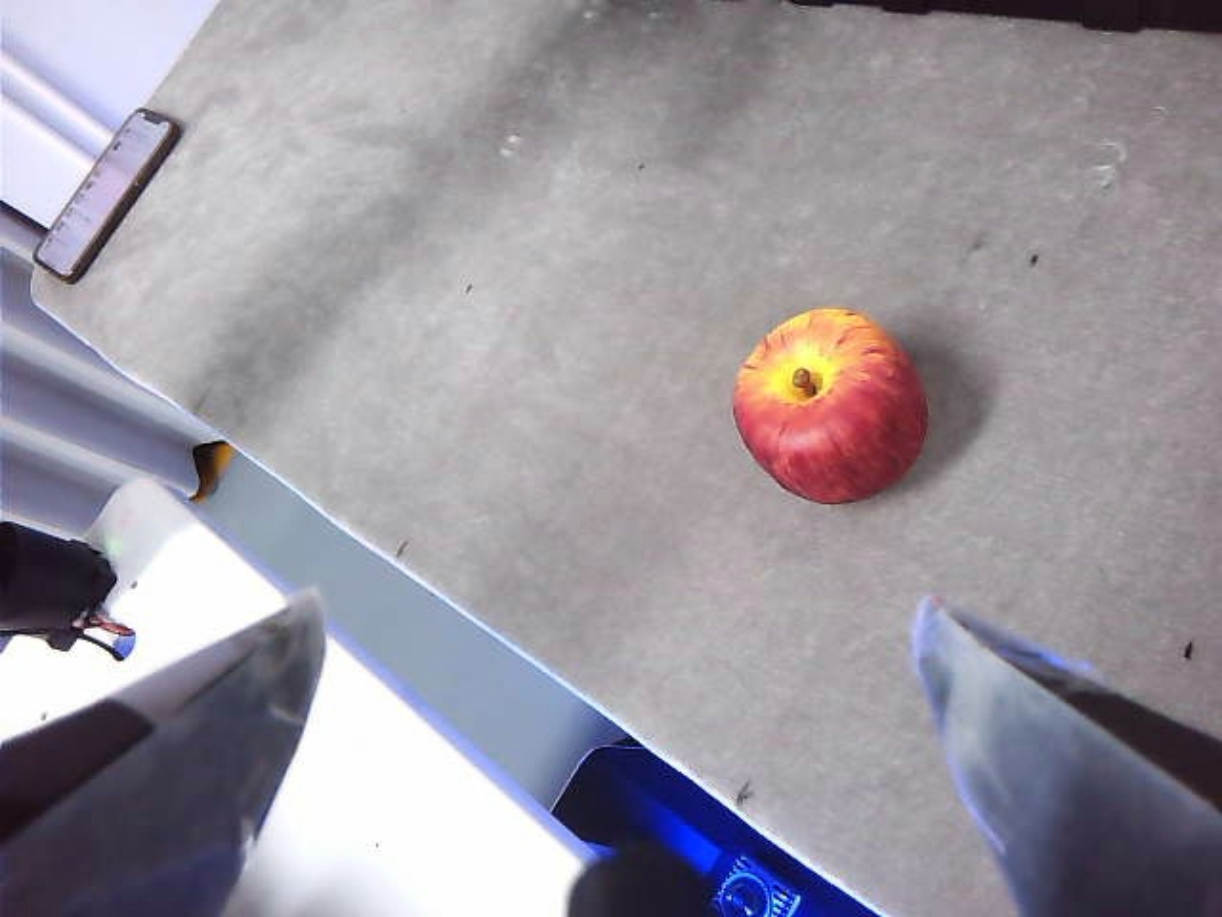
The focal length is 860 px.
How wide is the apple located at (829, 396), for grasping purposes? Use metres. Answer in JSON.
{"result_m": 0.074}
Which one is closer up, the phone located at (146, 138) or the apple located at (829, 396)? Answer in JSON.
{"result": "apple"}
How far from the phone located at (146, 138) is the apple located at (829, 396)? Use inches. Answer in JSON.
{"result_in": 27.3}
